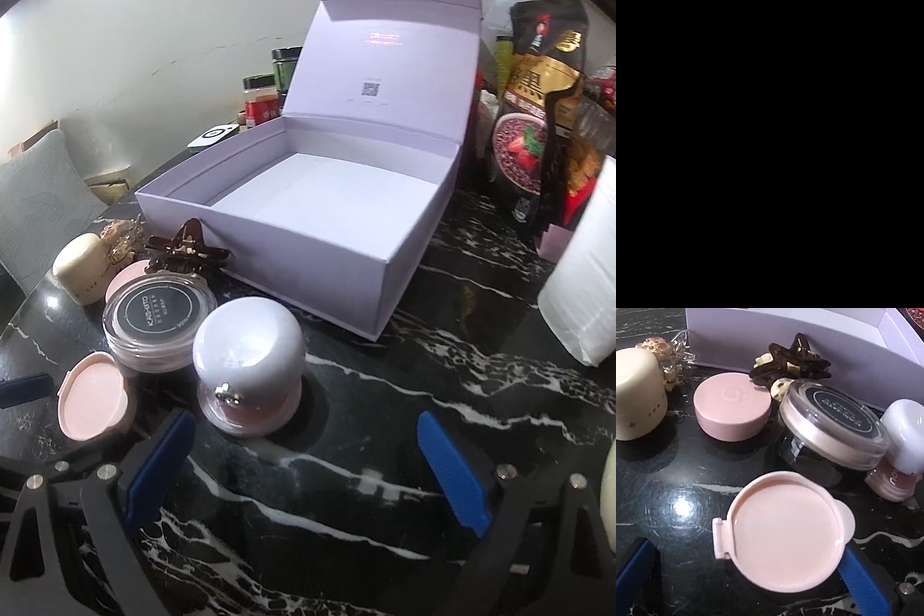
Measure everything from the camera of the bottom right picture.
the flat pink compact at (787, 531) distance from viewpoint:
10 centimetres
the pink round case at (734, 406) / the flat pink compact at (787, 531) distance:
8 centimetres
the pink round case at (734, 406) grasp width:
5 centimetres
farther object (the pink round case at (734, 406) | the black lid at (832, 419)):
the pink round case
